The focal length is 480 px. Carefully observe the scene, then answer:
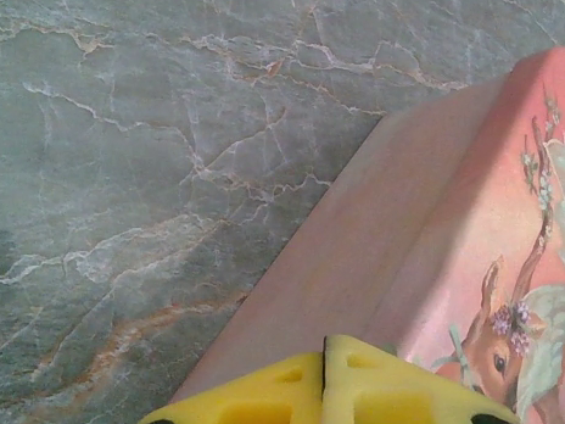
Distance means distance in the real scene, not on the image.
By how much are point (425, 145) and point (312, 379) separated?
0.115 m

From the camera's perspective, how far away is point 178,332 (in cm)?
16.1

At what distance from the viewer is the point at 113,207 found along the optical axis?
0.154m

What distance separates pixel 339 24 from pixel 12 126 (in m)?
0.139

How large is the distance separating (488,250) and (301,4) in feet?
0.443

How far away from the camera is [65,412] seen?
0.465 ft

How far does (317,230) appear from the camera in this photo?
17.7 centimetres

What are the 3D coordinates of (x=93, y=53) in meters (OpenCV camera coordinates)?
(-0.060, -0.051, 0.154)

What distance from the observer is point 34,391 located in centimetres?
13.8

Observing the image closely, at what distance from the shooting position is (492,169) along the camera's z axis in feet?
0.425

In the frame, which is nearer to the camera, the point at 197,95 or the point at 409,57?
the point at 197,95

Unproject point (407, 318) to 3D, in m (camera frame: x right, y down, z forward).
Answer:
(0.029, 0.025, 0.110)

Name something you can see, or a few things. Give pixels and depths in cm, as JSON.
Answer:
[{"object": "marble table", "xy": [117, 138], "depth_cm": 15.6}]

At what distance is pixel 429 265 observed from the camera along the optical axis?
11.9cm

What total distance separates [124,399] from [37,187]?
0.068 meters

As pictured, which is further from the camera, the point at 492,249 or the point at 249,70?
the point at 249,70

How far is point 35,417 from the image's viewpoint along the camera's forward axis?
13.8cm

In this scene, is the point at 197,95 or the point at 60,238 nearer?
the point at 60,238
